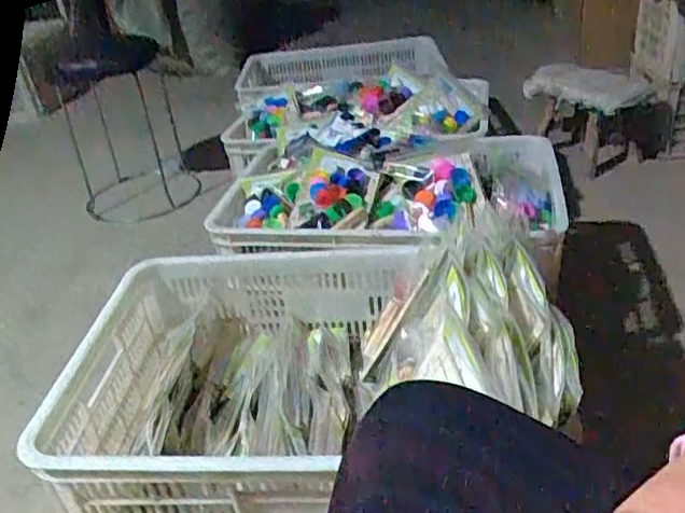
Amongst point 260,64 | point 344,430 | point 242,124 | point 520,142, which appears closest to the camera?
point 344,430

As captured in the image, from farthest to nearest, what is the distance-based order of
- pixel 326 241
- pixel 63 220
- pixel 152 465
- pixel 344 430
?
pixel 63 220
pixel 326 241
pixel 344 430
pixel 152 465

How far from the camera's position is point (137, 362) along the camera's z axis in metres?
0.952

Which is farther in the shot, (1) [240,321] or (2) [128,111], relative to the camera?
(2) [128,111]

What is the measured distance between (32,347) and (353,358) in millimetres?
746

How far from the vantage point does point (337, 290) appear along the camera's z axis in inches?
38.87

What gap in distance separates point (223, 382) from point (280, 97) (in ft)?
2.572

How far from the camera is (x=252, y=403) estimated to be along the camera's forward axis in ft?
2.857

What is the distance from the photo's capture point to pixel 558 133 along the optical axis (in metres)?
1.674

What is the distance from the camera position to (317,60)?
1868 mm

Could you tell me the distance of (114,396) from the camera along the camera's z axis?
34.94 inches

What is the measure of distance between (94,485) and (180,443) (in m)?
0.123

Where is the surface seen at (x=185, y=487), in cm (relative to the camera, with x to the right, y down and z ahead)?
(-16.9, 24.9, 68.7)

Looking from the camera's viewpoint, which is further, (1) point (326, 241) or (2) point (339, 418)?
(1) point (326, 241)

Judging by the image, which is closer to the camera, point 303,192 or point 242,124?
point 303,192

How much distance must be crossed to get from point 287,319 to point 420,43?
1.159m

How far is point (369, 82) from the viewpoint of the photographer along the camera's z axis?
1.448m

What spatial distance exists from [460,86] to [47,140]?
3.438 ft

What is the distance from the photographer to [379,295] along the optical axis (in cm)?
97.7

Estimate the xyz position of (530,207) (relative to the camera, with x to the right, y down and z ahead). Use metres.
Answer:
(0.309, -0.080, 1.048)

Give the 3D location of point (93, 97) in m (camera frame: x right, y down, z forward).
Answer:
(-0.669, -0.426, 1.712)

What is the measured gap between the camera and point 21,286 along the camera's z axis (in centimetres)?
141.9

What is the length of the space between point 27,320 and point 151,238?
0.428m
